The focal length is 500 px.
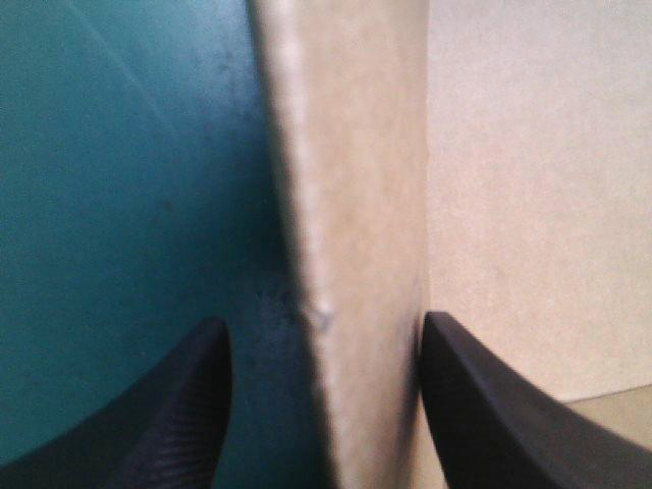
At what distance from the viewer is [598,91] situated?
181 millimetres

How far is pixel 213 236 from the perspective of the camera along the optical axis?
0.180 meters

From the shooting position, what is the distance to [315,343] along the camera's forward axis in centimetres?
7.3

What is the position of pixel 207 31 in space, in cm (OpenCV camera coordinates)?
(-3.7, -6.2, 16.6)

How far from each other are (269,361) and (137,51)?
4.67 inches

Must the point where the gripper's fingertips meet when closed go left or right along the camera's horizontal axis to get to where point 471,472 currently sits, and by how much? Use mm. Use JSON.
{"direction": "right", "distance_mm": 24}

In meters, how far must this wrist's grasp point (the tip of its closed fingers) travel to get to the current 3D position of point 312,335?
0.049

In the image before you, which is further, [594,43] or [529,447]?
[594,43]

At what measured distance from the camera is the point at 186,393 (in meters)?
0.086

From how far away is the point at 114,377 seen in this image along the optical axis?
7.32 inches

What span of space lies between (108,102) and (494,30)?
13.2cm

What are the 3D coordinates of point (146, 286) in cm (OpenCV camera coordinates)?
(-6.3, 2.4, 18.1)

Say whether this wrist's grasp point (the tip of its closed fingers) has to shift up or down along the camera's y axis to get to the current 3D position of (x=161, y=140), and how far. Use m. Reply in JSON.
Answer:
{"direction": "up", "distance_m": 0.058}

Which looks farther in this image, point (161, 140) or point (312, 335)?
point (161, 140)

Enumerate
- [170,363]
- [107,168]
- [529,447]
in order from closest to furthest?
[529,447], [170,363], [107,168]

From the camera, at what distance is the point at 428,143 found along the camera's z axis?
0.176 meters

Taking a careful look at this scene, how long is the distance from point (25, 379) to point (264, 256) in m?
0.096

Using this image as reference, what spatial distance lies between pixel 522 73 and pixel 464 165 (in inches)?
1.45

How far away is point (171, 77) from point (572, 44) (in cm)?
13.7

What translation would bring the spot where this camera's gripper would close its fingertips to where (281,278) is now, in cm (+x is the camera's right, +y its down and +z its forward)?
(-1.6, -1.0, 6.6)

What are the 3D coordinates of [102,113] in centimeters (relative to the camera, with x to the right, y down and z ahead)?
(-7.2, -3.5, 16.8)

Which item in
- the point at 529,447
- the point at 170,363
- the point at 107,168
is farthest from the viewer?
the point at 107,168

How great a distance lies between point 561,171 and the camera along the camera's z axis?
0.185m

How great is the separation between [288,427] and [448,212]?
10.3 centimetres

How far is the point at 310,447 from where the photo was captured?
200mm

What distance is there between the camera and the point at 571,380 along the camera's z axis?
0.199 meters
